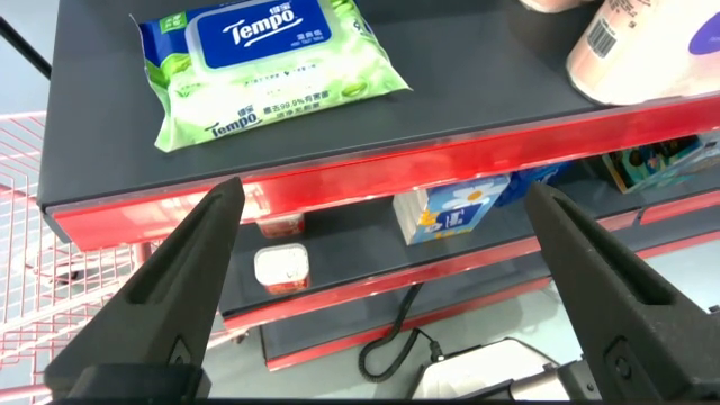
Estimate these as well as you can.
Give me the depth of the small white tin at <281, 268>.
[A] 11.0 centimetres
[B] 34.2 centimetres
[C] 19.4 centimetres
[D] 60.4 centimetres
=> [D]
What's the camera's distance to the spot at pixel <457, 322>?
[A] 70.5 centimetres
[B] 41.9 centimetres
[C] 199.4 centimetres
[D] 118.5 centimetres
=> [D]
I want to know how far the spot at pixel <482, 107> is from the camera.
[A] 33.3 centimetres
[B] 16.1 centimetres
[C] 47.9 centimetres
[D] 23.1 centimetres
=> [A]
Which lies at the greater depth: the spot at pixel <271, 302> or the spot at pixel <601, 345>?
[A] the spot at pixel <601, 345>
[B] the spot at pixel <271, 302>
=> [B]
Say whether the spot at pixel <196, 47> is located less than 50 centimetres from the camera that shot this.
[A] Yes
[B] No
=> [A]
How much distance lies between the spot at pixel <196, 47> and the small white tin at <281, 268>, point to point?
[A] 39.2 centimetres
[B] 63.2 centimetres
=> [A]
Farther one, the spot at pixel <552, 221> or the spot at pixel <296, 372>?
[A] the spot at pixel <296, 372>
[B] the spot at pixel <552, 221>
=> [A]
